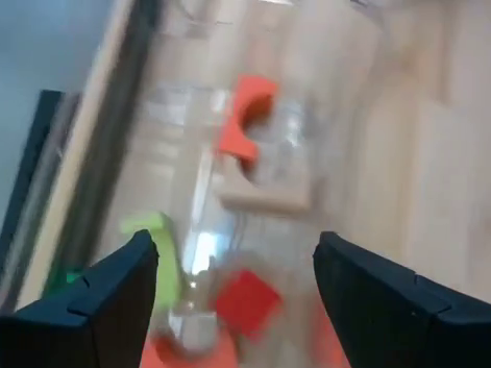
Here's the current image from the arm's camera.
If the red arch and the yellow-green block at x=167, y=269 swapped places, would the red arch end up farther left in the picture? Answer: Yes.
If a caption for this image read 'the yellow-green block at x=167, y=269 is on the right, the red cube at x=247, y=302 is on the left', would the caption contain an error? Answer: Yes.
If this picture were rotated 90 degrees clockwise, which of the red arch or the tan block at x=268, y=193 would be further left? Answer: The tan block.
